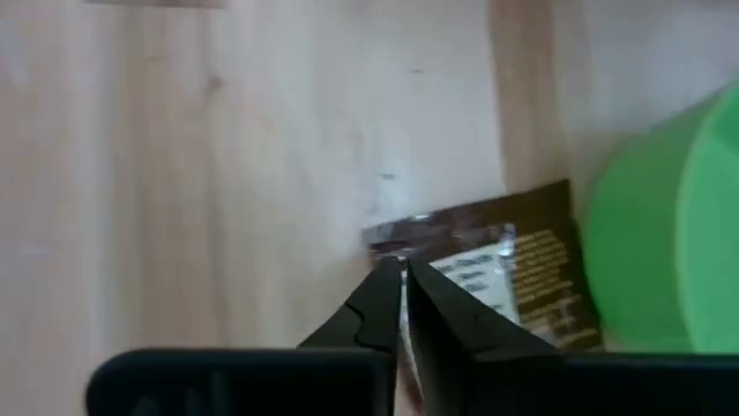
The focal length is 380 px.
| the brown packet at pixel <520, 272> horizontal side vs hand | Right. |
| the brown packet at pixel <520, 272> camera range | 5 inches. |
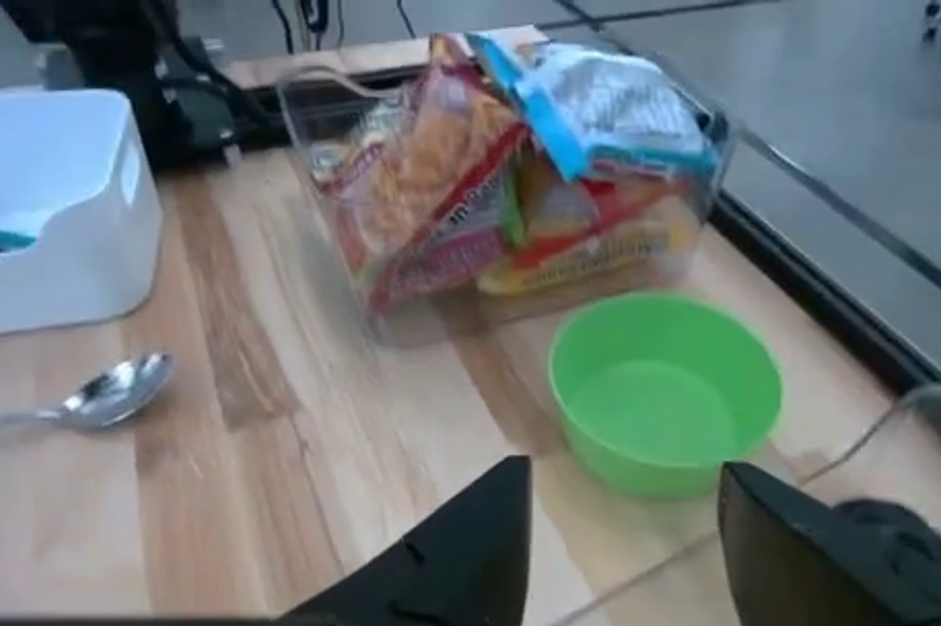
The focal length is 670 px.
| the silver spoon at pixel <114, 396> horizontal side vs hand | Left. |
| the silver spoon at pixel <114, 396> camera range | 13 inches. |
